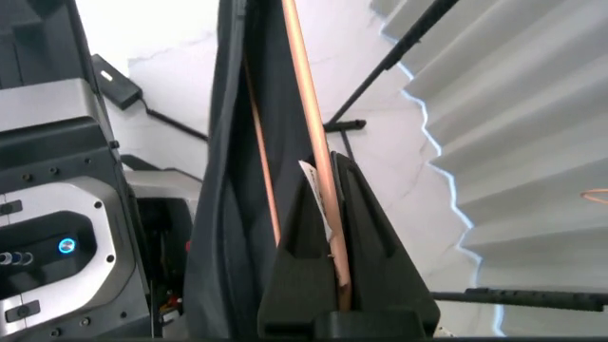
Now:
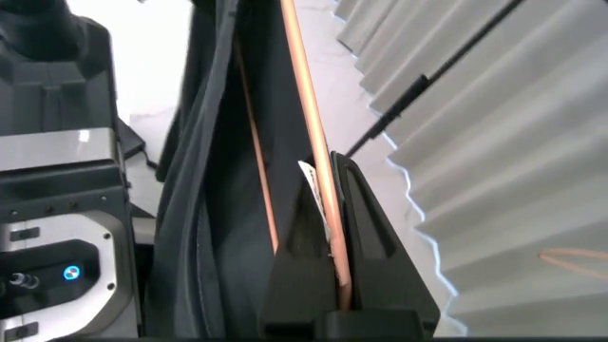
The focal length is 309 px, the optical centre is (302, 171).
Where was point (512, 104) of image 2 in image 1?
[550, 18]
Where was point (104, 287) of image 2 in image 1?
[103, 260]
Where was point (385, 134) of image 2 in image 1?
[400, 63]
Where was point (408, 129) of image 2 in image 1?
[426, 57]
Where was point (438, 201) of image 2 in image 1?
[456, 135]
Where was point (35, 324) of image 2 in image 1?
[36, 302]
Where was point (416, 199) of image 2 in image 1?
[433, 132]
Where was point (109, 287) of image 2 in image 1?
[109, 259]
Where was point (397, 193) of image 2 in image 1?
[413, 127]
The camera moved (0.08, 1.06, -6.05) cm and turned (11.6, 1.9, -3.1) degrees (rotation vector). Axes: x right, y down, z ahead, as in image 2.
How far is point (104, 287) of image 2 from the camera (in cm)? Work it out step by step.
Same point in image 1: (103, 260)
Lens distortion: small
Corrected for the turn = (103, 260) rotated by (-11.6, -1.9, 3.1) degrees = (64, 323)
Disparity in x = 64 − 104 = -40 px
Pixels from centre = 64 − 302 = -238 px
Depth = (focal length × move right − pixels from centre × move ahead) ÷ disparity = (309 × 0.08 − (-238) × (-6.05)) ÷ (-40) = (24.72 − 1439.9) ÷ (-40) = -1415.18 ÷ (-40) = 35.4 cm
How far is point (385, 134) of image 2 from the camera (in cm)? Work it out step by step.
Same point in image 1: (400, 63)
Lens distortion: small
Corrected for the turn = (400, 63) rotated by (-11.6, -1.9, 3.1) degrees = (388, 135)
Disparity in x = 388 − 385 = 3 px, too small to triangulate
Estimated depth ≈ 181.4 cm
